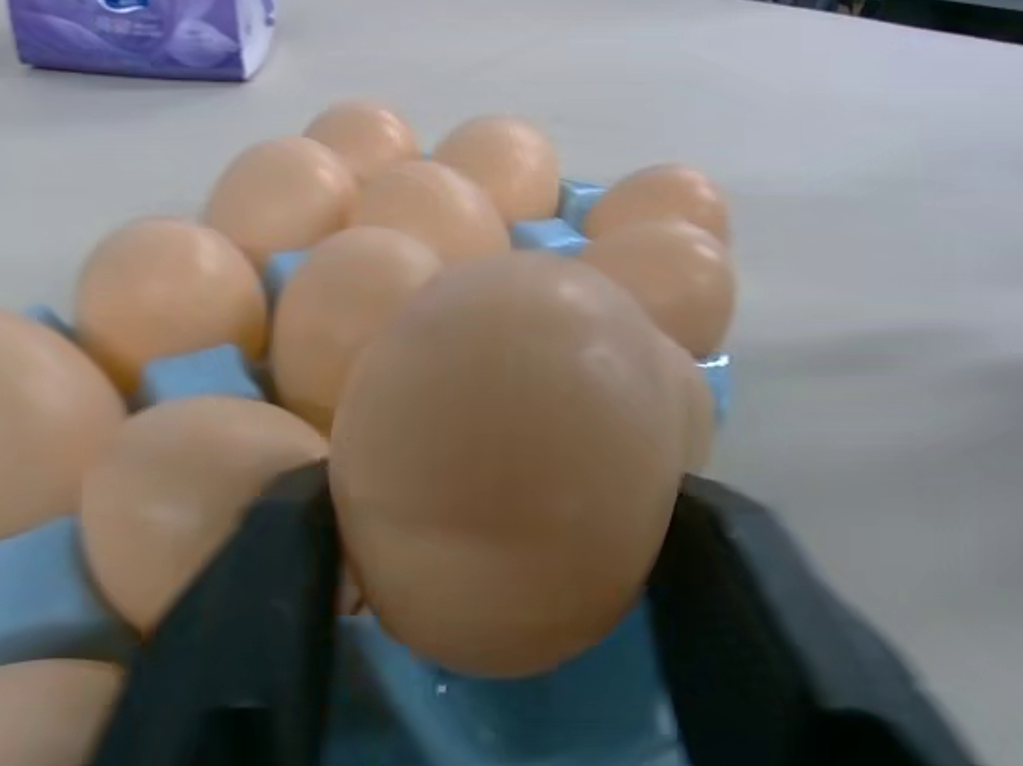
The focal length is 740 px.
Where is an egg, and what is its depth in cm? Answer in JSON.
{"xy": [506, 465], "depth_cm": 7.5}
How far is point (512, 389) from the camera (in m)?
0.075
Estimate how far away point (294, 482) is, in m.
0.095
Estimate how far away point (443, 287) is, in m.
0.084
